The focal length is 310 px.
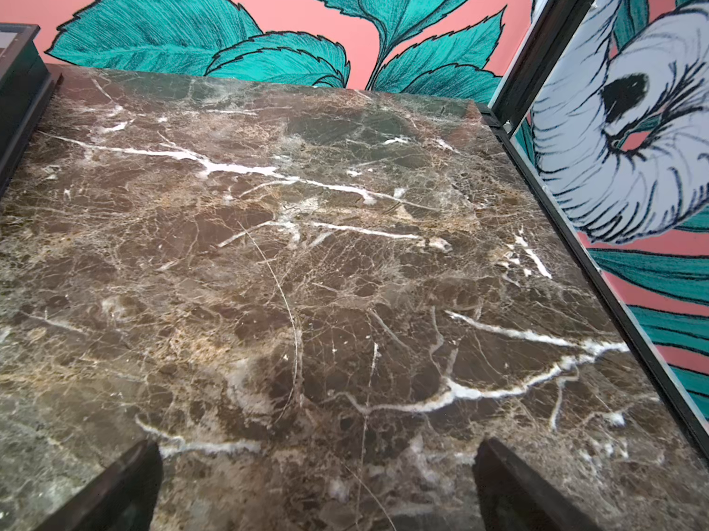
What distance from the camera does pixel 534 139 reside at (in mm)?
421

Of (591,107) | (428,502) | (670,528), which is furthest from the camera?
(591,107)

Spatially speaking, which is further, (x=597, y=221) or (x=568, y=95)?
(x=568, y=95)

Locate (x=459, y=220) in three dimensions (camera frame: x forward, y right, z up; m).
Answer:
(0.268, 0.082, 0.033)

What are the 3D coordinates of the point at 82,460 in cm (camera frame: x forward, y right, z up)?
(12.1, -12.0, -8.0)

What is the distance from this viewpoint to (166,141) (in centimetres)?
25.3

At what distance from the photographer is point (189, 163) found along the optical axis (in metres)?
0.243

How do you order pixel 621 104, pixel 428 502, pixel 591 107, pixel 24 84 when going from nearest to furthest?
pixel 428 502 < pixel 24 84 < pixel 621 104 < pixel 591 107

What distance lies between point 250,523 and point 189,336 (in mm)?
89

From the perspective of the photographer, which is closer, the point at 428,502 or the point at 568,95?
the point at 428,502

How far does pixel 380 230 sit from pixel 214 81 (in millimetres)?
247

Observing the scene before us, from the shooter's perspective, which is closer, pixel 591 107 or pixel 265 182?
pixel 265 182

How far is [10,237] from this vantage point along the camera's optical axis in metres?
0.170

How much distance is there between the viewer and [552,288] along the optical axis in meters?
0.244

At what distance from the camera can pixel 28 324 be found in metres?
0.147

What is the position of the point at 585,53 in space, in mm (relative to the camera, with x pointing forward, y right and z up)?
(362, 233, 202)

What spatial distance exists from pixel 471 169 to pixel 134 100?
0.325 metres

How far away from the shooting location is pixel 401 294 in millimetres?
212

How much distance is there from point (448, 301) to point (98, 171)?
10.61 inches

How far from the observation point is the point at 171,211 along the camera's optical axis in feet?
0.693

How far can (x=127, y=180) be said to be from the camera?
8.57 inches

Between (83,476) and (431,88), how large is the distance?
0.460 metres

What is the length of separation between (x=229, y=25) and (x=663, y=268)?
45.2cm
